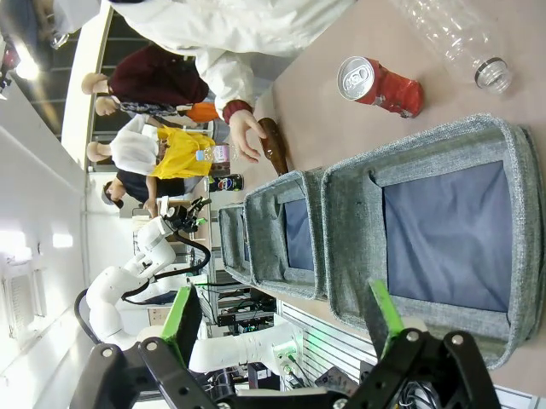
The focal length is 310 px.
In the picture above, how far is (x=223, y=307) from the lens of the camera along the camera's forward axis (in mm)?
2595

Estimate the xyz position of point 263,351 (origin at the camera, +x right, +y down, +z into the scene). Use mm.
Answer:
(-36, 477, 970)

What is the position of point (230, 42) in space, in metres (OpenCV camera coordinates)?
(-0.102, -0.400, 0.652)

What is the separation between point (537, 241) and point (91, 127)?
6.280m

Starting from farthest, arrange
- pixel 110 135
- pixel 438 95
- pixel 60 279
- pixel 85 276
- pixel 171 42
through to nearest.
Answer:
pixel 110 135 > pixel 85 276 > pixel 60 279 > pixel 171 42 > pixel 438 95

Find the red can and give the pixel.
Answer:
(380, 85)

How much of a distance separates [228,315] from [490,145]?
2.403 metres

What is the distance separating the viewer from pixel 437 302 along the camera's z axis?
33.9 cm

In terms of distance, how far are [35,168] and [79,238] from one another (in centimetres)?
198.9

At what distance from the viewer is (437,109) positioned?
342 millimetres

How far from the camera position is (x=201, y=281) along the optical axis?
2.376 metres

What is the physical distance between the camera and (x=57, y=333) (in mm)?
2901

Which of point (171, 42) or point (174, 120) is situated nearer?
point (171, 42)

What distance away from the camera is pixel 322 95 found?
590 mm

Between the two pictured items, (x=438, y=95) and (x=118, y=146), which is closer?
(x=438, y=95)

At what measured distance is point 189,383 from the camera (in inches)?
3.10

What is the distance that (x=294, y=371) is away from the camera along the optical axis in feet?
3.180

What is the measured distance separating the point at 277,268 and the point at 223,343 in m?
0.382
